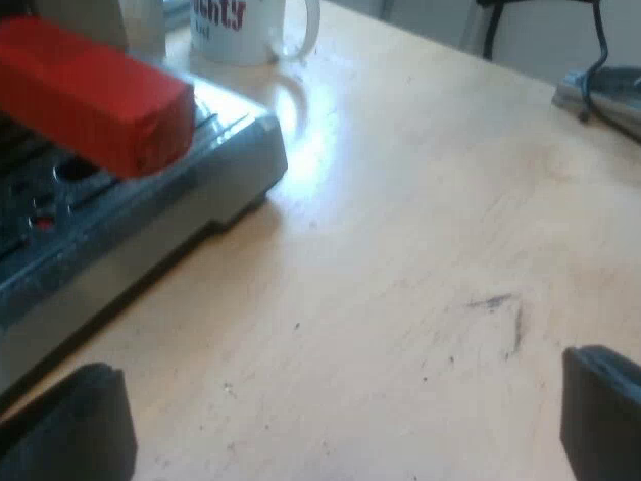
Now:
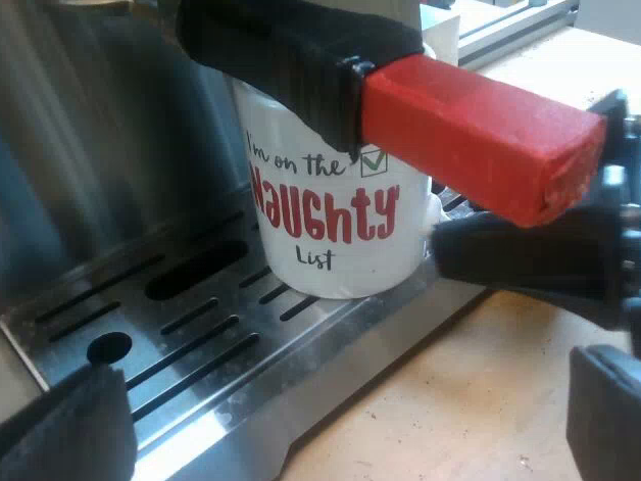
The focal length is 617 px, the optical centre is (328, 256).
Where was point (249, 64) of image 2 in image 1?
out of view
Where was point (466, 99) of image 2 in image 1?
[68, 62]
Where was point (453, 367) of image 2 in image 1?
[165, 313]
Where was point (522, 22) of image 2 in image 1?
out of view
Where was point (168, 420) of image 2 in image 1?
out of view
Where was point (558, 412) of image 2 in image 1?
[259, 340]
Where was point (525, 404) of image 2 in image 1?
[230, 338]
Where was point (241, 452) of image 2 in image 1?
out of view
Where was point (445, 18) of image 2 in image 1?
out of view
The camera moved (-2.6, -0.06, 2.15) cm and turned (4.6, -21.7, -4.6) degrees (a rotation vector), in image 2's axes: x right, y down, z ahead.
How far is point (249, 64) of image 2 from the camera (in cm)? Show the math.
Match in image 1: out of view, so can't triangulate
Estimated depth ≈ 15.8 cm
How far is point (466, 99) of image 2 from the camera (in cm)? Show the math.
Match in image 1: (68, 62)
Lens distortion: small
With the camera's turn undone = (68, 62) rotated by (-4.6, 21.7, 4.6) degrees = (331, 118)
Disparity in x = 331 - 466 = -135 px
Pixels from centre = 331 - 328 = 3 px
Depth = (focal length × move right - pixels from centre × move ahead) / disparity = (617 × (-2.6) - 3 × 2.15) / (-135) = (-1604.2 - 6.45) / (-135) = -1610.65 / (-135) = 11.9 cm
